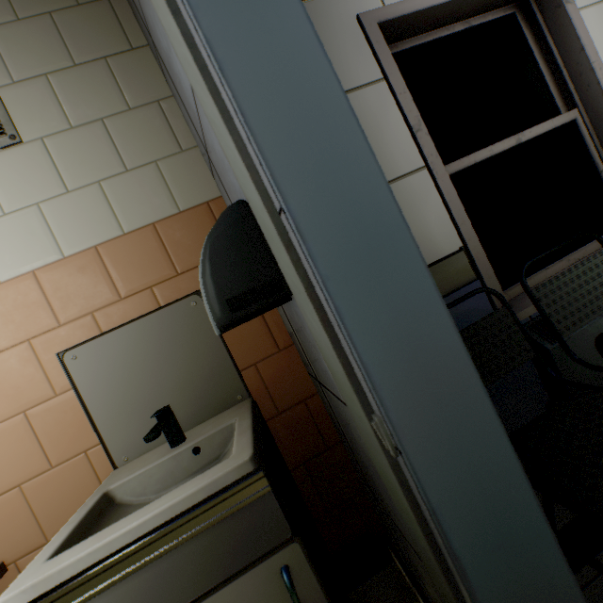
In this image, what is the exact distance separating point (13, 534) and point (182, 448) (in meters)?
0.79

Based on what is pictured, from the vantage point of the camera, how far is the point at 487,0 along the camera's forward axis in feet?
5.84

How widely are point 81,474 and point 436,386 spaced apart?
55.5 inches

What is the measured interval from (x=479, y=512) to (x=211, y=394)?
1031mm

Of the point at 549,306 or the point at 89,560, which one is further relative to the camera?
the point at 549,306

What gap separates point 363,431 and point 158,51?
4.84 ft

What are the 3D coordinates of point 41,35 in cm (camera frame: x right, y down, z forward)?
(-111, -113, 129)

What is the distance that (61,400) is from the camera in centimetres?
121

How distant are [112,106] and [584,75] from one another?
2641 mm

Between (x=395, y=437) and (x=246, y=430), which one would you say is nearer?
(x=395, y=437)

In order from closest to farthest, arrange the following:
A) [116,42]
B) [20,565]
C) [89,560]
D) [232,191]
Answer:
[89,560] → [232,191] → [20,565] → [116,42]

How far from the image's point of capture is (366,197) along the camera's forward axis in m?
0.56

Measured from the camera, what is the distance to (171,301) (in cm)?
131

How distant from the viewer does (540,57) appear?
6.38ft

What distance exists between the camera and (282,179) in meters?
0.53

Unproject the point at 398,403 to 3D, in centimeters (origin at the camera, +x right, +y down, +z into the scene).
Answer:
(17, 18, 54)

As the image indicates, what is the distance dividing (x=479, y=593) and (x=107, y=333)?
4.52 feet

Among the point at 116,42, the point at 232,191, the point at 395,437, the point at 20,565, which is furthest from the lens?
the point at 116,42

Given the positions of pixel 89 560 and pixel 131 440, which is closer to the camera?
pixel 89 560

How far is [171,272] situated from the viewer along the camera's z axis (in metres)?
1.32

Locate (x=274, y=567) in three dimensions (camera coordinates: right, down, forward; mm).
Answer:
(-68, 676, 766)

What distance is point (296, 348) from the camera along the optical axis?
1371 mm

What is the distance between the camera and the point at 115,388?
1235 mm
